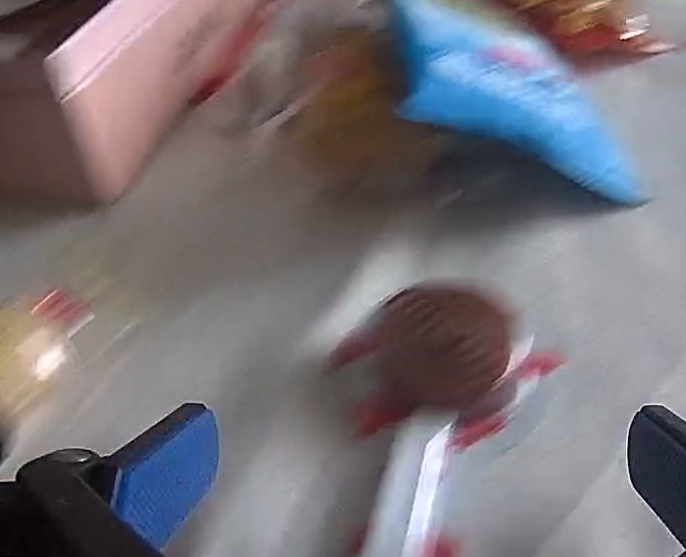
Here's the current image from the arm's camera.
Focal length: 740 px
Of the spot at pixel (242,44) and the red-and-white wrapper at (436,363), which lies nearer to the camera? the red-and-white wrapper at (436,363)
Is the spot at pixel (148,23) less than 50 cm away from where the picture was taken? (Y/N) Y
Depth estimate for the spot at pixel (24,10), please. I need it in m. 0.450 m
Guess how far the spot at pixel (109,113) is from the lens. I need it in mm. 277 mm
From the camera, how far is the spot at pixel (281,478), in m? 0.183 m
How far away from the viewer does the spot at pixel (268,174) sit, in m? 0.285 m
